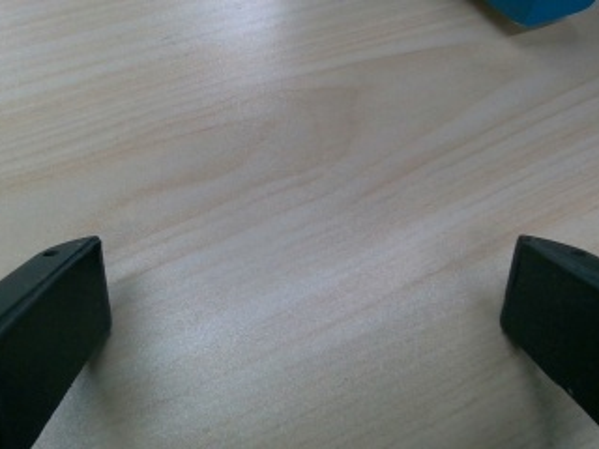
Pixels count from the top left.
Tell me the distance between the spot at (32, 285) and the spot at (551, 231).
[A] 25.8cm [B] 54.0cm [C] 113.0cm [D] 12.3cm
[D] 12.3cm
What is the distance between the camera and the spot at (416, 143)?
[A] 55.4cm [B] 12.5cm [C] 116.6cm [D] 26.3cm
[B] 12.5cm
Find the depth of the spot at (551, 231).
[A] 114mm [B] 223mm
[A] 114mm
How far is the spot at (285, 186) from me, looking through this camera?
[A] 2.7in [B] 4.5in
[B] 4.5in
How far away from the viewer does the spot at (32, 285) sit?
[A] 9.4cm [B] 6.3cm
[B] 6.3cm
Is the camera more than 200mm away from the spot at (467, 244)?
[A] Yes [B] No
[B] No
